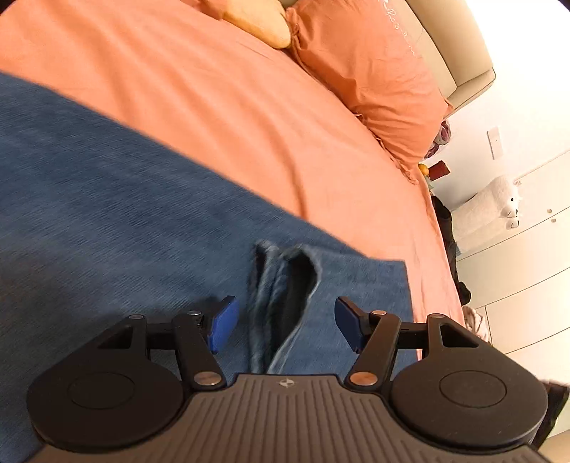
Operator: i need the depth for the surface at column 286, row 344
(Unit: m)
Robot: Around 0.170 m
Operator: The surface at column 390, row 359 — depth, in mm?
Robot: Around 69 mm
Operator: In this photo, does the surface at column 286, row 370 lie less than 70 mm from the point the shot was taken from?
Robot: No
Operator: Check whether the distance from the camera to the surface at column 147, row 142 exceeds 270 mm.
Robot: No
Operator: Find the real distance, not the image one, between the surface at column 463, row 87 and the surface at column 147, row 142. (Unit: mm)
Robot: Around 1335 mm
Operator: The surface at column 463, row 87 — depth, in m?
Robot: Around 0.860 m
